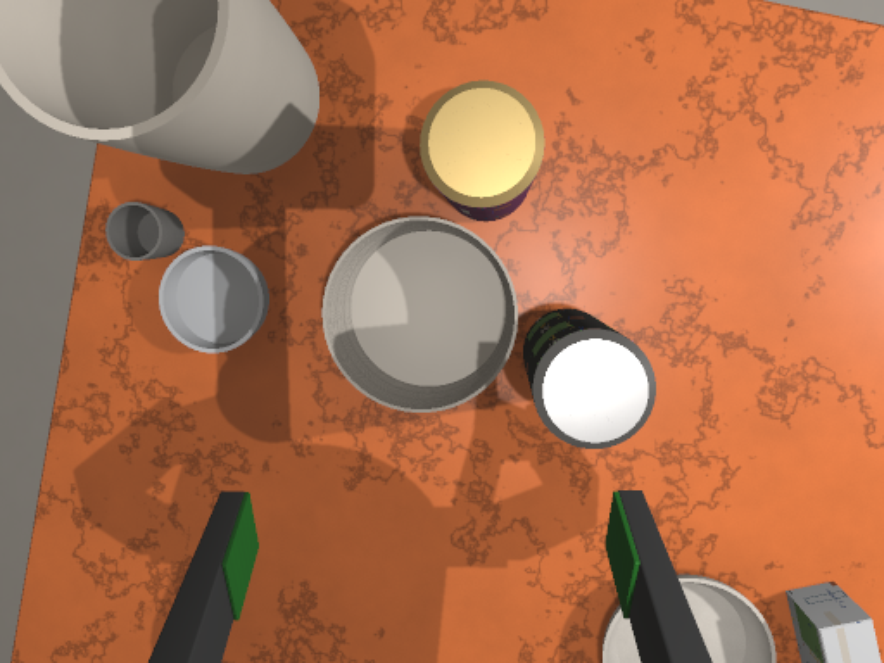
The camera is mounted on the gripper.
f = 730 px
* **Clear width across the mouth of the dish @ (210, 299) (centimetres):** 6
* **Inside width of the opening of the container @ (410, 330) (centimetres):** 10
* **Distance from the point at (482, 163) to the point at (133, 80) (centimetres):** 22
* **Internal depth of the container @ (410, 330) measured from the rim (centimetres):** 5
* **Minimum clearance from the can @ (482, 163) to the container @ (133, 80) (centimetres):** 8
